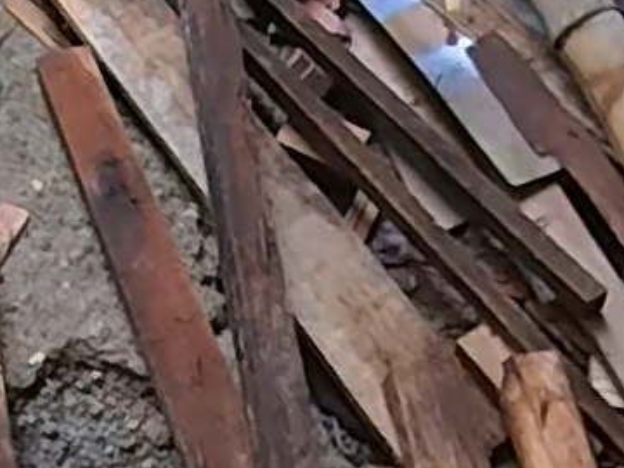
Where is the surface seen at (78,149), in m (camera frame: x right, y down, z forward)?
(-0.236, -0.085, 1.051)

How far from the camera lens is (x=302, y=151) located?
1.099 meters

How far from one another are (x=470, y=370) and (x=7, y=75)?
1.920ft

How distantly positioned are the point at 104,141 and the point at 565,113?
0.448m

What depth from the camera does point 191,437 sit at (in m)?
0.859

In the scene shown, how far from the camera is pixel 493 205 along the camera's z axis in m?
0.993

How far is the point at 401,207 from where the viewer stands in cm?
99.5

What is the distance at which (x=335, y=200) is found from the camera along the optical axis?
42.41 inches

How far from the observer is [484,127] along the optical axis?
105.7 centimetres

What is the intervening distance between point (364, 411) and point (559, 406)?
0.519 ft

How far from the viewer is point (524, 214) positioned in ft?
3.243

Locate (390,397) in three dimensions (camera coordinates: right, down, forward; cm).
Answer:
(6.3, 13.6, 89.4)

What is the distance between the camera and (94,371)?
3.143ft

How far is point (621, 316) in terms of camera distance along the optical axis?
0.943m

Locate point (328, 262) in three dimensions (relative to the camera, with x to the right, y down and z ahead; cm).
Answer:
(1.3, 2.7, 99.2)
